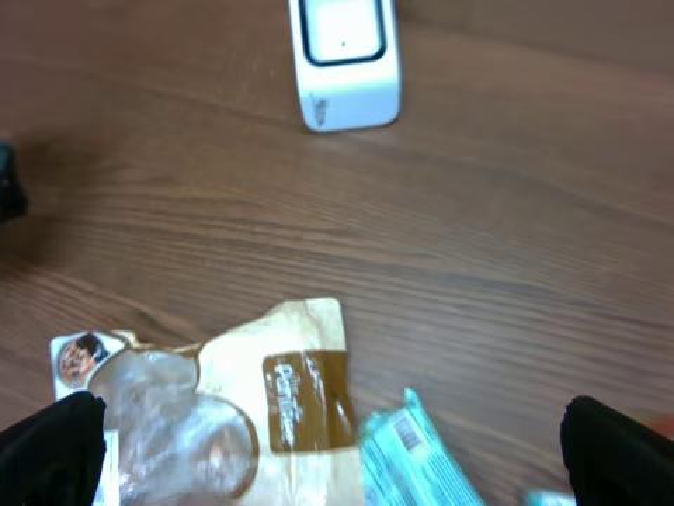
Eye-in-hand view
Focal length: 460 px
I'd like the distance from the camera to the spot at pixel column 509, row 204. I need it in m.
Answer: 0.401 metres
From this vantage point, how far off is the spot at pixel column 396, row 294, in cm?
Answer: 38.1 centimetres
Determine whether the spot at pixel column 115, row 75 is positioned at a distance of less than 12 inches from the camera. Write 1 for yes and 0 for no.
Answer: 0
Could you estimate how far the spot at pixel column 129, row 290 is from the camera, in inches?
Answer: 15.9 inches
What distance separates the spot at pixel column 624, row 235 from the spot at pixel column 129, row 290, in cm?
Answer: 43.0 centimetres
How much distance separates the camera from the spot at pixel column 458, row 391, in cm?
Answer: 34.9 centimetres
